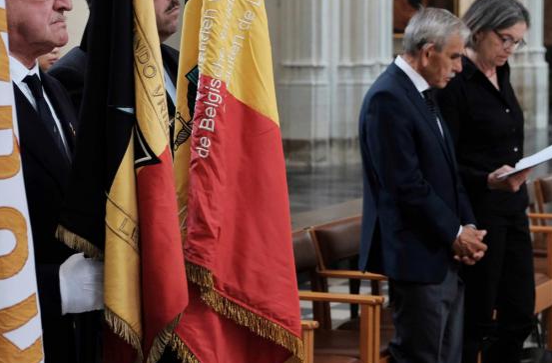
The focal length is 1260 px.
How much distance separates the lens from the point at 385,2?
1853cm

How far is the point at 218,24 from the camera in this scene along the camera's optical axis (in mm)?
2856

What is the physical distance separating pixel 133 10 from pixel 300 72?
14898 millimetres

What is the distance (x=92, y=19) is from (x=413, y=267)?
2537 millimetres

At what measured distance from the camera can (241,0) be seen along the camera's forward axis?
2.91 meters

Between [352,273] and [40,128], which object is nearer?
[40,128]

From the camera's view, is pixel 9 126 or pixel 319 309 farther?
pixel 319 309

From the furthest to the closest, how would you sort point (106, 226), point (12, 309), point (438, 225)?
point (438, 225)
point (106, 226)
point (12, 309)

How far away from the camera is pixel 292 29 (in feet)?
57.5

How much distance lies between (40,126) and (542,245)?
5.30 meters

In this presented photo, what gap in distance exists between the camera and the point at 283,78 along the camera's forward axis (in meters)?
17.7

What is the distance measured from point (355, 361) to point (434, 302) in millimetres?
385

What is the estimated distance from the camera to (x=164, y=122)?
2.65 m

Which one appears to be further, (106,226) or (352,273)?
(352,273)

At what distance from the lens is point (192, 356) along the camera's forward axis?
9.13 ft

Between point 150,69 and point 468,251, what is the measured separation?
8.48 feet

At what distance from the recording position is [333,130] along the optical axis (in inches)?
695

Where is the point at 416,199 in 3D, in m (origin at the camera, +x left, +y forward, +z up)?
(-0.54, 4.86, -0.07)

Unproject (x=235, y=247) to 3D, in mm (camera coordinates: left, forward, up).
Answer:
(93, 2847, -149)

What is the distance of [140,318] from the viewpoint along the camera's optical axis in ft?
8.55

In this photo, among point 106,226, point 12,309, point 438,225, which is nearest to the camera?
point 12,309

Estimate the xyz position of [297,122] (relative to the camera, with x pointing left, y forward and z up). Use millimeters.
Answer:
(-304, 17444, 818)

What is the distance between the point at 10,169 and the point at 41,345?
0.32 m
